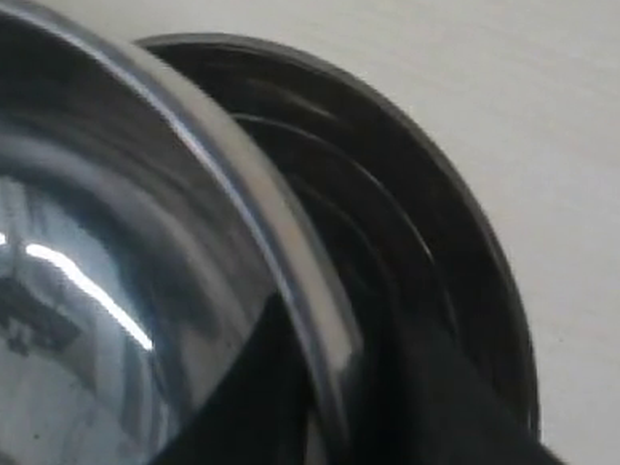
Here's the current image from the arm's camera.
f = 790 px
Work out how far the surface at [285, 419] is from the camera's viewpoint. Round it. Say it as you would aloud. nine centimetres
At what distance from the camera does the surface at [499, 302] appear? Round it. Say it as you would aloud. twenty centimetres
Quick sanity check: the surface at [568, 347] more than 30 centimetres out from the camera? Reply YES or NO. NO
Give the depth of the surface at [381, 222] relative to the camera. Round it. Say it as you would aloud. twenty-one centimetres
Farther one, the surface at [24, 173] or the surface at [406, 211]? the surface at [406, 211]
How far into the scene is the surface at [58, 437], counting from the camera? Round it. Say it as you would aloud. fifteen centimetres
Give me the direct distance from the surface at [58, 437] to the surface at [406, 211]. Round it. Say it as you would aloud. ten centimetres
